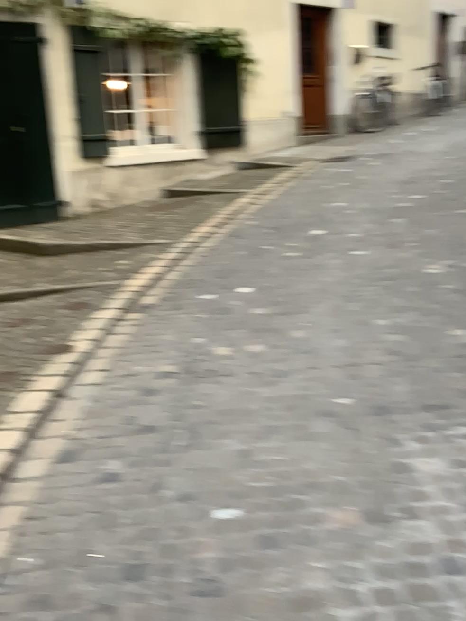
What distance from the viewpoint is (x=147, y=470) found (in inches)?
115

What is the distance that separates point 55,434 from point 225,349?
121cm

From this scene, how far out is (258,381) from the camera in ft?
12.2

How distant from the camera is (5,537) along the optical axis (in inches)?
99.4

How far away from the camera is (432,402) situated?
3279mm

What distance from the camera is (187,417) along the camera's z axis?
339cm

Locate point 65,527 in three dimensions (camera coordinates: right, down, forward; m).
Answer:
(-0.57, 0.74, 2.57)

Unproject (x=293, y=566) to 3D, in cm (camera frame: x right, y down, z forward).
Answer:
(18, 75, 224)

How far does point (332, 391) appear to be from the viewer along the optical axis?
3.50m

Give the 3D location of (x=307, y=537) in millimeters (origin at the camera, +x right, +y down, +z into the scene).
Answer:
(231, 705, 2378)

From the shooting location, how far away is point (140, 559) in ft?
7.70

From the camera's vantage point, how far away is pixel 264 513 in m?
2.54

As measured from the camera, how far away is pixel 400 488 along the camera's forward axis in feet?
8.60
